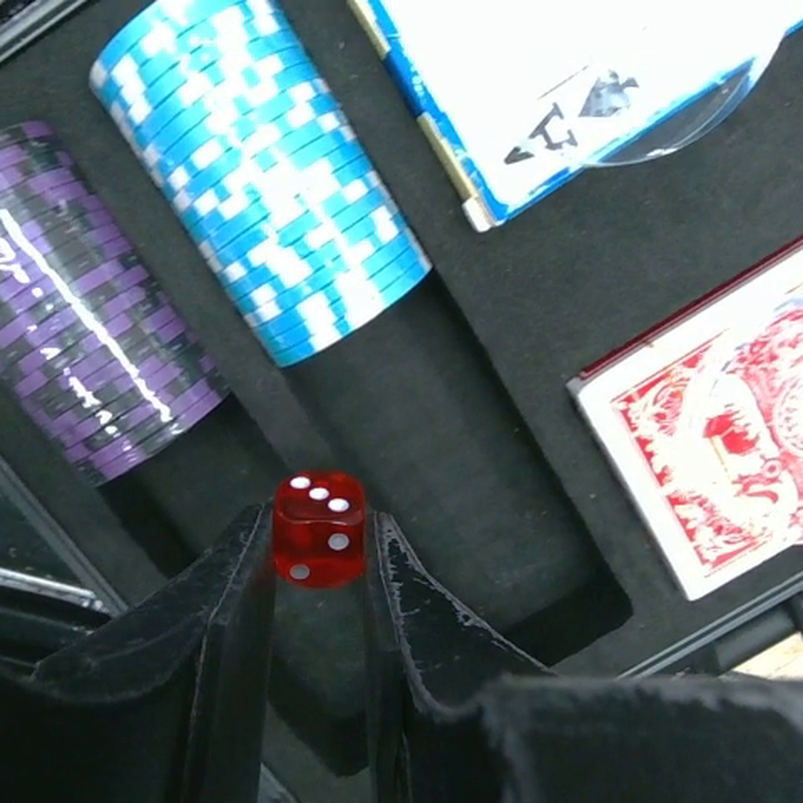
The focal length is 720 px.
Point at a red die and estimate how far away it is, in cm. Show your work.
Pixel: (320, 514)
Opposite edges: (273, 530), (363, 530)
Size in the image = 363 - 273 = 90 px
Real size ≈ 1.6 cm
Distance from the camera = focal length · real size / size in the image = 720 · 1.6 / 90 = 12.8 cm
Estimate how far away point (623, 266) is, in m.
0.158
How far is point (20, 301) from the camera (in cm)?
13.8
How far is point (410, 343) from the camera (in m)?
0.182
